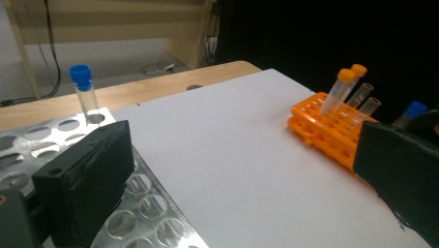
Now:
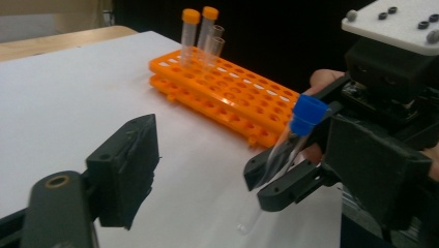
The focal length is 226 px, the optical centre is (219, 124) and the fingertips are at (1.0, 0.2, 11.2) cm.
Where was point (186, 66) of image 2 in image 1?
[327, 115]
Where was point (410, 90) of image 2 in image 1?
out of view
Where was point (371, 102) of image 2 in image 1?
out of view
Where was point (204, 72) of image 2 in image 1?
[346, 125]
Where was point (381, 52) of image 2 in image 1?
out of view
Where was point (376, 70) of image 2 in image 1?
out of view
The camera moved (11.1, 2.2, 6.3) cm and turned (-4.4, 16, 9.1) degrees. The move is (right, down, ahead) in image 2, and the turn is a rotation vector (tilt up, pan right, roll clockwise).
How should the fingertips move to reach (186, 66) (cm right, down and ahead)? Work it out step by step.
In image 1: (327, 115)
Lens distortion: small
Without the rotation = (327, 115) rotated by (4.4, -16, -9.1) degrees = (254, 88)
Disparity in x = 254 − 186 = 68 px
Pixels from centre = 254 − 219 = 35 px
Depth = (focal length × move right − pixels from centre × move ahead) ÷ disparity = (226 × 11.1 − 35 × 6.3) ÷ 68 = (2508.6 − 220.5) ÷ 68 = 2288.1 ÷ 68 = 33.6 cm
Right of the camera = (x − centre x) × depth ÷ focal length = (186 − 219) × 33.6 ÷ 226 = -4.9 cm
Down from the camera = (y − centre y) × depth ÷ focal length = (66 − 124) × 33.6 ÷ 226 = -8.6 cm
From the fingertips = (right, down, depth) − fingertips = (-4.9, -8.6, 33.6) − (1.0, 0.2, 11.2) = (-5.9, -8.8, 22.4) cm
Between the fingers? no
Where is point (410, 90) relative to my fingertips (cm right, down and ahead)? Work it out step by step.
In image 1: out of view, so can't triangulate
Depth by eye ≈ 12.5 cm
Right of the camera = (x − centre x) × depth ÷ focal length = (410 − 219) × 12.5 ÷ 226 = 10.6 cm
Down from the camera = (y − centre y) × depth ÷ focal length = (90 − 124) × 12.5 ÷ 226 = -1.9 cm
From the fingertips = (right, down, depth) − fingertips = (10.6, -1.9, 12.5) − (1.0, 0.2, 11.2) = (9.6, -2.1, 1.3) cm
Between the fingers? no
